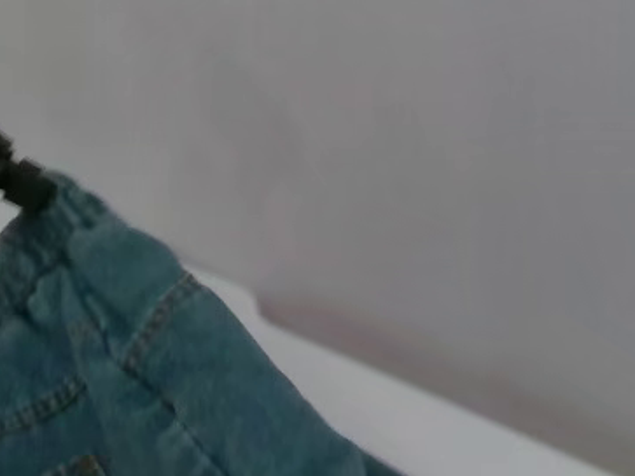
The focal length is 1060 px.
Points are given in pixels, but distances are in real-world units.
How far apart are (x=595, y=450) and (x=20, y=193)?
1.016 ft

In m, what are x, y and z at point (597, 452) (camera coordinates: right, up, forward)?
(0.142, -0.109, 0.544)

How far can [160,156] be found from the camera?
68.0 centimetres

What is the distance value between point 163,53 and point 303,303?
173 mm

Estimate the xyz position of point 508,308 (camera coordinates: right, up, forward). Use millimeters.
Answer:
(98, -36, 543)

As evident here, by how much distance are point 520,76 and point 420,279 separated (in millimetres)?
142

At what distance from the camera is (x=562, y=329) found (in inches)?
20.73

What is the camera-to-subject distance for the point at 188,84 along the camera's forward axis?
0.634 metres

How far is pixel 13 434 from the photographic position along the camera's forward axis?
45.7cm

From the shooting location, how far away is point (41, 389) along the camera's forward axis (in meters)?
0.460

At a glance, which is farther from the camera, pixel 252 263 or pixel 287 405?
pixel 252 263

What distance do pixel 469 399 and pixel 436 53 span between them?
199 mm

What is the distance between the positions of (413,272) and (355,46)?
0.420ft

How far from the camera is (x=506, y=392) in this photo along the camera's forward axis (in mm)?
569

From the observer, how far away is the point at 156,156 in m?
0.683

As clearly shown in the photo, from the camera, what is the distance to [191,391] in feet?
1.422

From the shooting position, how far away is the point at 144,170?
0.697m

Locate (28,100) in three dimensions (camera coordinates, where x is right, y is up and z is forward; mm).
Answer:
(-204, 98, 755)

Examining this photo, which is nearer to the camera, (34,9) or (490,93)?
(490,93)

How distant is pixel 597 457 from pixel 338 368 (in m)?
0.169

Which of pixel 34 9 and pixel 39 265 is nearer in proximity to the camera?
pixel 39 265
